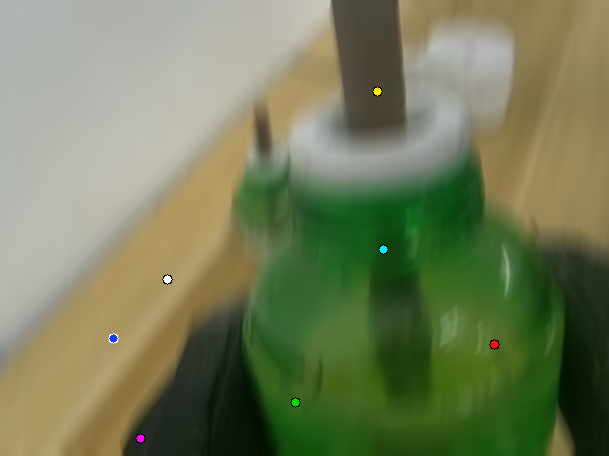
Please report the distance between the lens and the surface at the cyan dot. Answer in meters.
0.068

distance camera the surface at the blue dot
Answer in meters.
0.284

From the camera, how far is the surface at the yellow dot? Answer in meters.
0.070

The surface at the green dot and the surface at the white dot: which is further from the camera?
surface at the white dot

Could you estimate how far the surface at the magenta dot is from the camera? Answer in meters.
0.067

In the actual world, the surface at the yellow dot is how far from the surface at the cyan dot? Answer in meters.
0.019

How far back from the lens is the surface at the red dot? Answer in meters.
0.068

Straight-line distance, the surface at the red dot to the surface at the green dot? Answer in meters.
0.026

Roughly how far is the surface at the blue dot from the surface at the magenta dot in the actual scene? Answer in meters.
0.232

